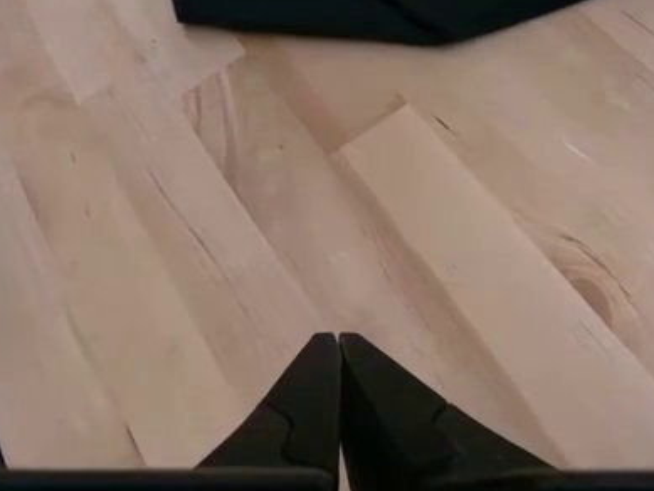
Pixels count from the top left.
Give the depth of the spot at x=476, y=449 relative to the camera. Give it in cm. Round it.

About 6 centimetres.

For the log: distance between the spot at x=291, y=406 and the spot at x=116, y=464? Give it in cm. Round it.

About 18 centimetres.

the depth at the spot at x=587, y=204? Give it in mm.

About 234 millimetres.

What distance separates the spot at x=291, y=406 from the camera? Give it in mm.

About 72 millimetres.

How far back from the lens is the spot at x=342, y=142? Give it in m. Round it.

About 0.26 metres.

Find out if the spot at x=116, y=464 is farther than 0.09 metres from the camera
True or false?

True.

